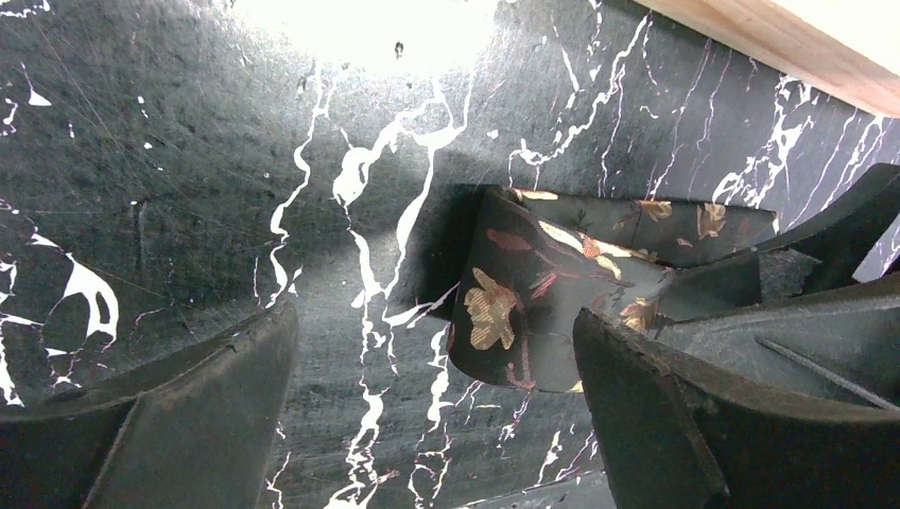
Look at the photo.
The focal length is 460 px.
How far away along the pointing direction is the fabric at 570,253 from the gripper fingertips? No need to be exact.
2cm.
How far must I translate sideways so my jaws align with the fabric at 570,253? No need to be exact.
5cm to the right, more or less.
